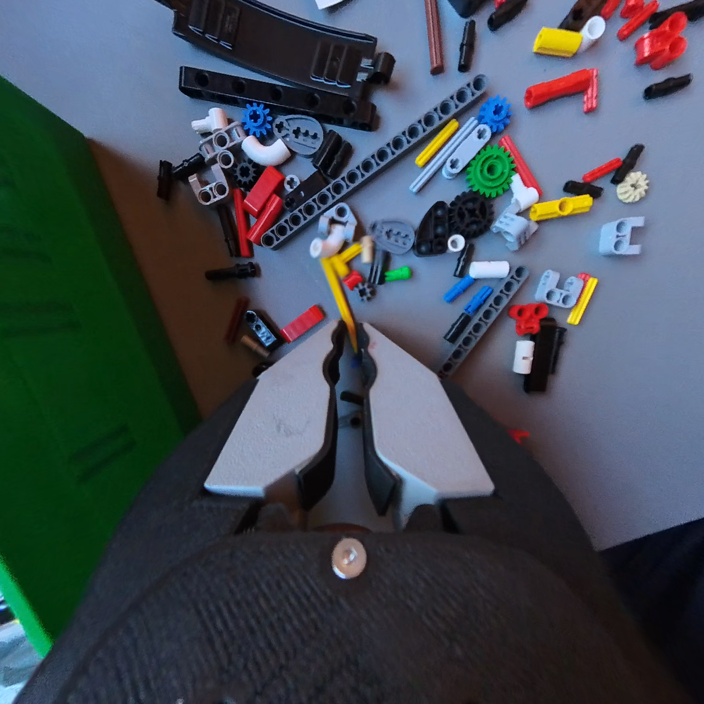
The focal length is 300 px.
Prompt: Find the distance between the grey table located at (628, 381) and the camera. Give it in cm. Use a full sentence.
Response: Looking through the camera, the grey table located at (628, 381) is about 15.7 centimeters away.

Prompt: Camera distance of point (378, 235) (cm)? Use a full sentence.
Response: The estimated depth of point (378, 235) from the camera is 14.3 centimeters.

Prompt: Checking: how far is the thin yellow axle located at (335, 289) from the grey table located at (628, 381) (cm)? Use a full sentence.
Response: The real-world distance between the thin yellow axle located at (335, 289) and the grey table located at (628, 381) is approximately 16.2 centimeters.

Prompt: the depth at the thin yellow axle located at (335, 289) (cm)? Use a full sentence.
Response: The thin yellow axle located at (335, 289) appears at a camera distance of 14.6 centimeters.

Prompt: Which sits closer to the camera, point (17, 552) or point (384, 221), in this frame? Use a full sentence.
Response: Weighing point (17, 552) against point (384, 221) for camera distance, the nearer is point (17, 552).

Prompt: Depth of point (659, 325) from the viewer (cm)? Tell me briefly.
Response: Point (659, 325) lies at roughly 15.0 centimeters from the camera.

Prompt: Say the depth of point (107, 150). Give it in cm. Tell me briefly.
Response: The z-distance from the camera to point (107, 150) is 14.1 centimeters.

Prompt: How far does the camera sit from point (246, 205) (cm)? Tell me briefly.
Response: Along the camera's viewing axis, point (246, 205) is 13.8 centimeters out.

